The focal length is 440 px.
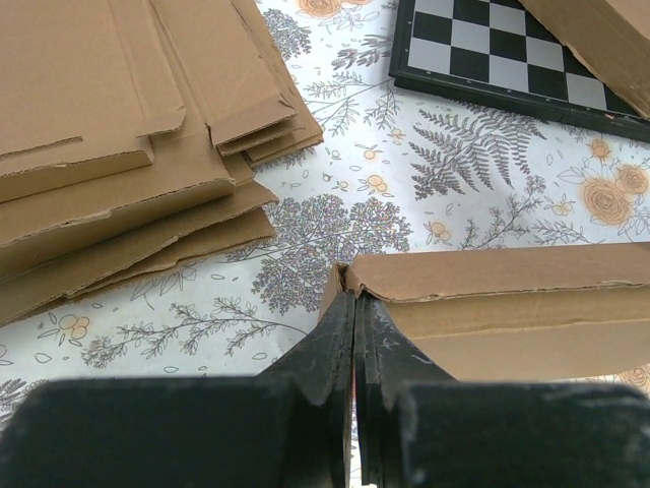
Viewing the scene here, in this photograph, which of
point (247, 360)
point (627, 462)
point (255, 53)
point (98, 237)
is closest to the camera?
point (627, 462)

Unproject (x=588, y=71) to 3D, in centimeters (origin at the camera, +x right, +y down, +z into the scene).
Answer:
(24.1, -15.8, 37.6)

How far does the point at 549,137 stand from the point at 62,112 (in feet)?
1.241

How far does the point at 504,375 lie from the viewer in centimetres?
21.9

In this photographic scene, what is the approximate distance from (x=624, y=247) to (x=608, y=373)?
5.22 inches

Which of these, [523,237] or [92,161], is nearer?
[92,161]

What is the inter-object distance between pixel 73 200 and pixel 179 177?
62 millimetres

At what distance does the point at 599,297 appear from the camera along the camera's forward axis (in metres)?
0.158

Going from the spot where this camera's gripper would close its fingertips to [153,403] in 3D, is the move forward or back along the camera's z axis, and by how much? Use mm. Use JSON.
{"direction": "back", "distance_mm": 115}

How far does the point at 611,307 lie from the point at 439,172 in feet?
0.657

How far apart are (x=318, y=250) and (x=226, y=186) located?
87 millimetres

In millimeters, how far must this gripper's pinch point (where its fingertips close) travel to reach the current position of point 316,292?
146

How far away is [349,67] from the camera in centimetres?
38.2

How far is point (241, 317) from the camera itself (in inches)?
11.09

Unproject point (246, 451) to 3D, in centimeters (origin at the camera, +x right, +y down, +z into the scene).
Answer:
(-0.5, 1.4, 3.0)

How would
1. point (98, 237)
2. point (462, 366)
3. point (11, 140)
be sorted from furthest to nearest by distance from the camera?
point (11, 140)
point (98, 237)
point (462, 366)

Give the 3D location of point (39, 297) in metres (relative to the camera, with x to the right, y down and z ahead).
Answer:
(-0.141, 0.027, 0.229)

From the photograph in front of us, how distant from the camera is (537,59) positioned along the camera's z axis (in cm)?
37.7

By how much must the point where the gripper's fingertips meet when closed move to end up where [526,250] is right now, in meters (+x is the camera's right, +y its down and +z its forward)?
(0.069, -0.018, 0.020)

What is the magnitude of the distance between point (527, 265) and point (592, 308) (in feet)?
0.100

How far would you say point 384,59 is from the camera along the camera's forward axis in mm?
389

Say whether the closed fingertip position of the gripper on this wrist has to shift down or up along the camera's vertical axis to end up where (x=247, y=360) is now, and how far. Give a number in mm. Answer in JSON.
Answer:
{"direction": "down", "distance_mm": 51}

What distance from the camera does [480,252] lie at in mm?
166

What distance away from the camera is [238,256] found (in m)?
0.299

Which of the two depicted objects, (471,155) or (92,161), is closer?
(92,161)

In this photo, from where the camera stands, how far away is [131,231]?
260 millimetres

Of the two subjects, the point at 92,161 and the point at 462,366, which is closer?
the point at 462,366
